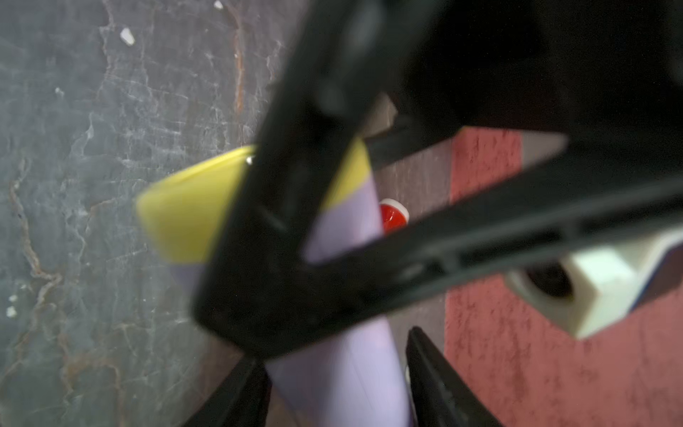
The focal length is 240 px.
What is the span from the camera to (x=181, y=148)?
175 mm

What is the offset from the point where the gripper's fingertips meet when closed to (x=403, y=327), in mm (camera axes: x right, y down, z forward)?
(107, 128, 293)

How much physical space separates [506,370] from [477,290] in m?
0.139

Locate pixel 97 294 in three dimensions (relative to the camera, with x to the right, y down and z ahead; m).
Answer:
(-0.139, 0.047, 0.139)

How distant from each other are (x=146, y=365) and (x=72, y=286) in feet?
0.203

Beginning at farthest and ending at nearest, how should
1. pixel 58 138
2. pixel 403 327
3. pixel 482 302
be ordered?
pixel 482 302 > pixel 403 327 > pixel 58 138

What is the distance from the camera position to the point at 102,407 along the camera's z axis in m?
0.138

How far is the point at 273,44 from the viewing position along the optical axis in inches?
9.37

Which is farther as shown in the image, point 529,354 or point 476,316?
point 476,316

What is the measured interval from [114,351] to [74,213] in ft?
0.258

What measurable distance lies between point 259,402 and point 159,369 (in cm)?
12.5

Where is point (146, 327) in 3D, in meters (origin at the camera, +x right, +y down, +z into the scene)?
(-0.123, 0.071, 0.154)

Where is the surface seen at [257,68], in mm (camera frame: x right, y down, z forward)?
(-75, -122, 223)

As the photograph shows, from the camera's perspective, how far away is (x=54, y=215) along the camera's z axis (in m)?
0.129

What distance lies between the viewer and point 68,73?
0.136 metres

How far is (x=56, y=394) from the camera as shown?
126mm

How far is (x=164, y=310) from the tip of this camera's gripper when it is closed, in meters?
0.136

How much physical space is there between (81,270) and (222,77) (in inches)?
6.17

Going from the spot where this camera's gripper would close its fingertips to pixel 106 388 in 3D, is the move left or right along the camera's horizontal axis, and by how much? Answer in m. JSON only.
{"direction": "left", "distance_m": 0.135}

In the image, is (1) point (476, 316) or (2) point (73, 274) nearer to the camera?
(2) point (73, 274)

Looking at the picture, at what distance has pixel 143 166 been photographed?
0.518ft

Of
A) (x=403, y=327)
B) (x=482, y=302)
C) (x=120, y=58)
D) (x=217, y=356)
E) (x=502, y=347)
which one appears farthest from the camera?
(x=482, y=302)

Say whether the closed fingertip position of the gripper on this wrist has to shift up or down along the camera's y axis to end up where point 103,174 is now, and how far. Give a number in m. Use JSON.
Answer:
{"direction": "up", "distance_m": 0.070}

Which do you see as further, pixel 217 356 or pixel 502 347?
pixel 502 347

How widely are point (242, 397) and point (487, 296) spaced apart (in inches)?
22.41

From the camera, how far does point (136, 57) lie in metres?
0.159

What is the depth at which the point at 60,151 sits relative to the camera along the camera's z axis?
132mm
